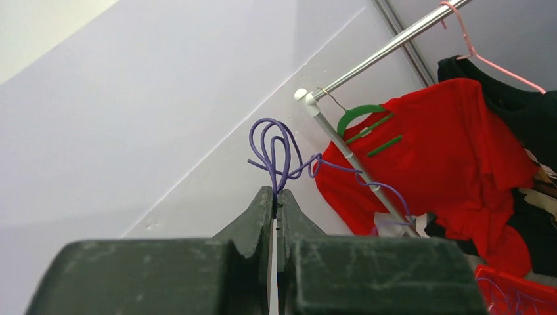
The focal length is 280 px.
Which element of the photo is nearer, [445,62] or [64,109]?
[64,109]

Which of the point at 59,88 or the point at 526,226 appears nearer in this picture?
the point at 59,88

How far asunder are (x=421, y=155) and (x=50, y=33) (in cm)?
78.7

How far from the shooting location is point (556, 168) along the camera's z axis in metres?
0.43

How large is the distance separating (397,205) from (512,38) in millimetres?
474

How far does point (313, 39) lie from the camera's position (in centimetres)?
73.7

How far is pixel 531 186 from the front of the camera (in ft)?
1.89

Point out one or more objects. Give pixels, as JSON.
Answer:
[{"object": "purple cable", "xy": [276, 147]}]

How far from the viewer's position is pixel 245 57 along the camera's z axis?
675 mm

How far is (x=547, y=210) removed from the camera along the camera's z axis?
611 millimetres

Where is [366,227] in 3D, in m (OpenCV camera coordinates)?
(0.248, 0.192, 0.800)

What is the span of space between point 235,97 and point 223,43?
125 mm

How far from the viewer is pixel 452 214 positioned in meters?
0.73

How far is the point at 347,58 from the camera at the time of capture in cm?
77.7

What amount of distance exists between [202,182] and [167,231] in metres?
0.13

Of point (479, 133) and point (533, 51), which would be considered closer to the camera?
point (479, 133)

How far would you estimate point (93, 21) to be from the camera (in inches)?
21.87

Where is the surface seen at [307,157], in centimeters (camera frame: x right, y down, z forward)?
(7.6, -0.4, 75.6)
